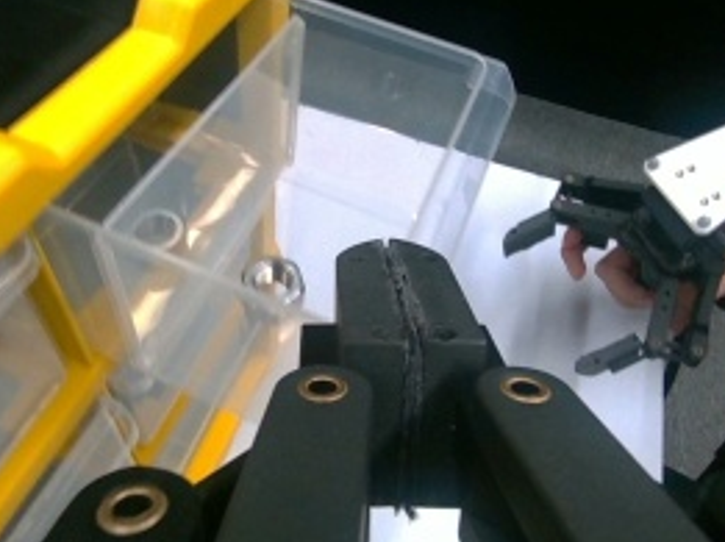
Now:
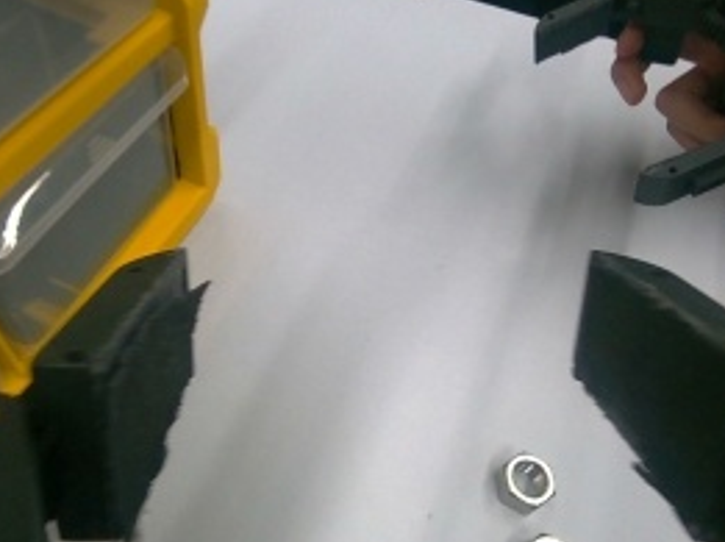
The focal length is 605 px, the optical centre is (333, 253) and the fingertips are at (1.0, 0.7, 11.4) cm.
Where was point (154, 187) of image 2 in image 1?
[242, 354]
